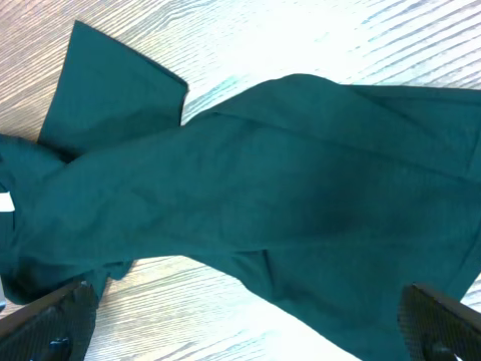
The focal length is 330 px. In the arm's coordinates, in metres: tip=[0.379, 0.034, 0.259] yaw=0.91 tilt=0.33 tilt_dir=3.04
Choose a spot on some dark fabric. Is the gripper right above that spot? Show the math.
Dark fabric: pixel (322, 187)
Where the gripper would land: (292, 176)
Error right in the picture: about 0.031 m
Error up in the picture: about -0.011 m
Picture right, in the arm's axes = (cos(yaw), sin(yaw)) = (cos(0.91), sin(0.91)) = (0.614, 0.790)
Picture up, in the arm's axes = (-sin(yaw), cos(yaw)) = (-0.790, 0.614)
Move = error right * picture right + error up * picture up = 0.031 * (0.614, 0.790) + (-0.011) * (-0.790, 0.614) = (0.028, 0.018) m
New position = tip + move = (0.379, 0.034) + (0.028, 0.018) = (0.407, 0.052) m
Distance to move = sqrt(0.028^2 + 0.018^2) = 0.033 m
Lined up (within 0.02 m)? 0.033 >= 0.02, so no
